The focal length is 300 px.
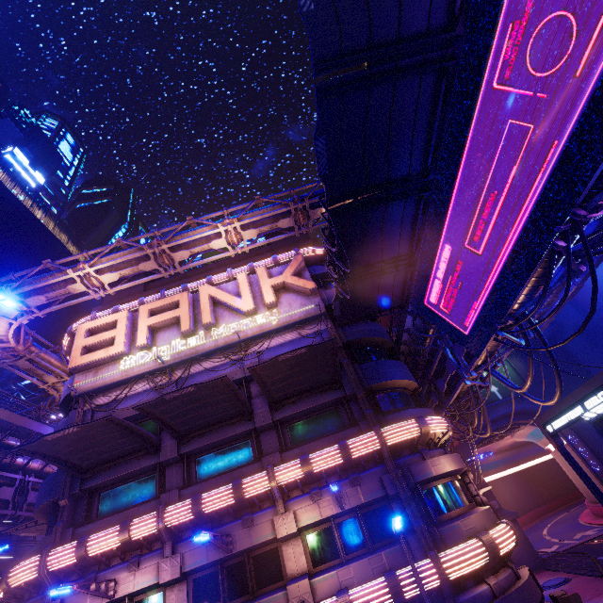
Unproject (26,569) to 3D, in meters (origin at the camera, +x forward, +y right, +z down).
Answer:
(12.59, -11.47, 11.20)

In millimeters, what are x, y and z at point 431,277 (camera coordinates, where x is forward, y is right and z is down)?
(14414, 6239, -1149)

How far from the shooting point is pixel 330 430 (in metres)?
15.7

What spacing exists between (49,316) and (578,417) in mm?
95447

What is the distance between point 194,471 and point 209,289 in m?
10.5

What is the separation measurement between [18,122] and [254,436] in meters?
107

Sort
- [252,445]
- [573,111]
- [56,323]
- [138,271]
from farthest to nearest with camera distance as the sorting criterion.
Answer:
[56,323] → [138,271] → [252,445] → [573,111]

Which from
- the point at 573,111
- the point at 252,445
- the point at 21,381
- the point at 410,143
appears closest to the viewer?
the point at 573,111

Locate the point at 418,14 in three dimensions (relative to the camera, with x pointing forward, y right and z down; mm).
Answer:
(8164, 3176, -7769)

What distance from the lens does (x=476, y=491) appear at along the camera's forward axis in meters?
14.7

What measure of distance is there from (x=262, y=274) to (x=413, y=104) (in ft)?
42.3

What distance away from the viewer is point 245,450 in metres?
15.6

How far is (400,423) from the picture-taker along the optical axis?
46.4ft

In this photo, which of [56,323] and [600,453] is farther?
[56,323]

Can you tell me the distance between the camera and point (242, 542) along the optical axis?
12.7m

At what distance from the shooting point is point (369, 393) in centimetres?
1636

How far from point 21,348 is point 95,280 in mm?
9013

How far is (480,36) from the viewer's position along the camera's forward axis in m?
7.87

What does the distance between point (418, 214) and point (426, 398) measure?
55.7 feet

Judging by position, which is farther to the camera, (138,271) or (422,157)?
(138,271)

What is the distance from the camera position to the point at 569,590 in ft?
62.3

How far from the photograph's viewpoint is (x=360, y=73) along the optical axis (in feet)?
29.0
